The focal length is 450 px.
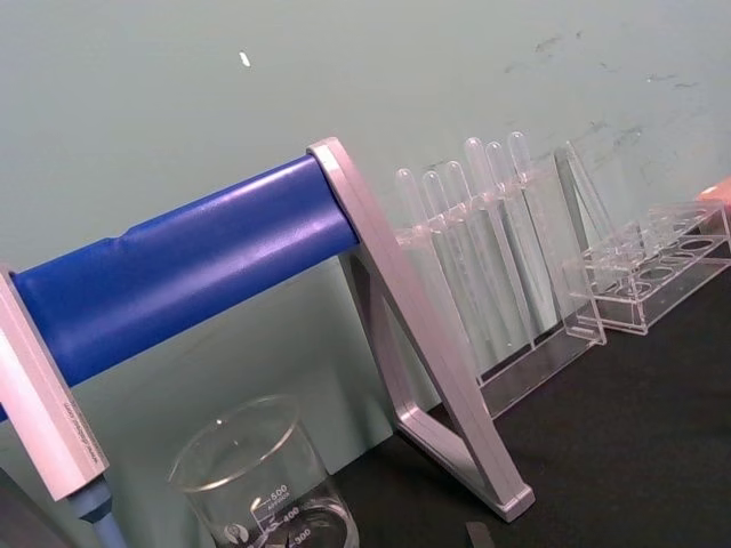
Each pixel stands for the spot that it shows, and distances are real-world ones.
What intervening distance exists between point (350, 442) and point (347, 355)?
0.092 meters

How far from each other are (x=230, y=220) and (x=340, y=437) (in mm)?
290

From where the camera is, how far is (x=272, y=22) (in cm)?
41.6

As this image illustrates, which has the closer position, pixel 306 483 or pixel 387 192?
pixel 306 483

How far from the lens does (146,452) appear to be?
0.396 metres

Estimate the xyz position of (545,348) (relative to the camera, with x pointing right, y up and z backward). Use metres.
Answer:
(0.195, -0.090, -0.492)

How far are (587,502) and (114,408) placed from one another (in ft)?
1.244

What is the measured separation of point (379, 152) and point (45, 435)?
0.369 m

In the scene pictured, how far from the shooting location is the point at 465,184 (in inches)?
18.82

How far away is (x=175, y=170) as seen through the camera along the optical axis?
398 millimetres

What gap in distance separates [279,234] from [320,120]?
0.692ft

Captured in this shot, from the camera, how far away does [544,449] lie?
0.368 meters

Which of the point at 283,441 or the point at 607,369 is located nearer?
the point at 283,441

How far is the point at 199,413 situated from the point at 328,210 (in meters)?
0.247

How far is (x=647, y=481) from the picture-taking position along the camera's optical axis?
314mm

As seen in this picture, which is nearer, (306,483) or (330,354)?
(306,483)

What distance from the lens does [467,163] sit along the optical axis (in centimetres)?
49.8

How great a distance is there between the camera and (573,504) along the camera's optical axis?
31.7 cm

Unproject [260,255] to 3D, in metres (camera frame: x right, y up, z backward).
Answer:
(-0.064, 0.007, -0.269)

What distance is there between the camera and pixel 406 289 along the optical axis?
29.8 cm

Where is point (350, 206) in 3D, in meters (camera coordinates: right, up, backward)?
(-0.011, 0.039, -0.287)
